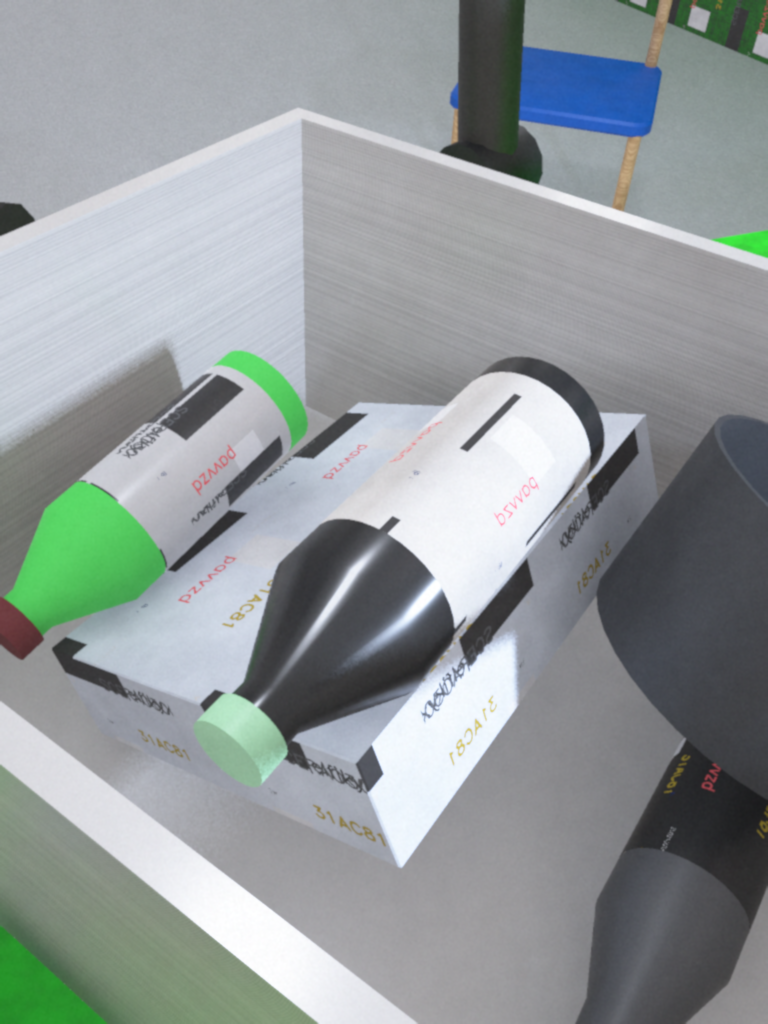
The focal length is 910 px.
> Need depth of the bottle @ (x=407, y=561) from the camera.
around 32.2 centimeters
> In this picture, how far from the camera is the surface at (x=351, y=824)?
around 36.0 centimeters
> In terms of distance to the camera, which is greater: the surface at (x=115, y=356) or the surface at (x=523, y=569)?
the surface at (x=115, y=356)
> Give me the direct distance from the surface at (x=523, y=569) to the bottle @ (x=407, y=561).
around 9.9 centimeters
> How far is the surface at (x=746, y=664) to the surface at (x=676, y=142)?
around 310.4 centimeters
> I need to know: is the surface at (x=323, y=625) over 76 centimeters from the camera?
no
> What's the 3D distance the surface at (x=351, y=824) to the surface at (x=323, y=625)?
around 9.9 centimeters
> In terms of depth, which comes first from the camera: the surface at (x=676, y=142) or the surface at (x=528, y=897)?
the surface at (x=528, y=897)
